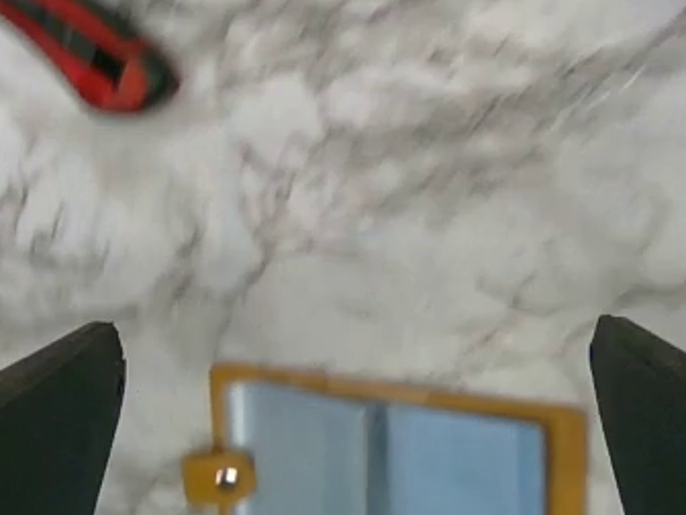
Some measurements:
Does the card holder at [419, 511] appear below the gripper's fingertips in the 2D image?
yes

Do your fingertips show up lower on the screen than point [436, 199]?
yes

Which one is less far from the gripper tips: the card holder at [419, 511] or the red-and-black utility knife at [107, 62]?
card holder

